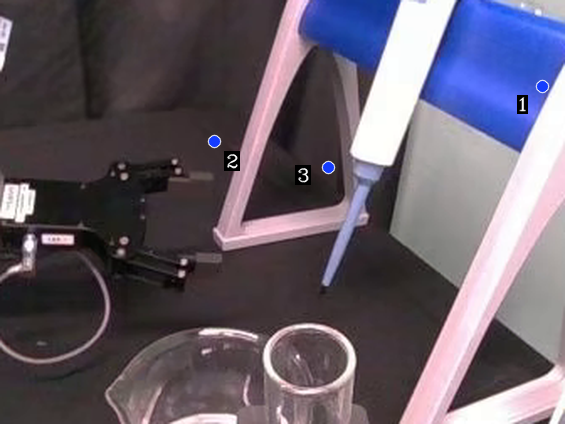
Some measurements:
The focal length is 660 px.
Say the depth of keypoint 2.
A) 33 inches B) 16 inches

A

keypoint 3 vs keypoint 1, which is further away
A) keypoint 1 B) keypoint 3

B

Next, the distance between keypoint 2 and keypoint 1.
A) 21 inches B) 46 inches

A

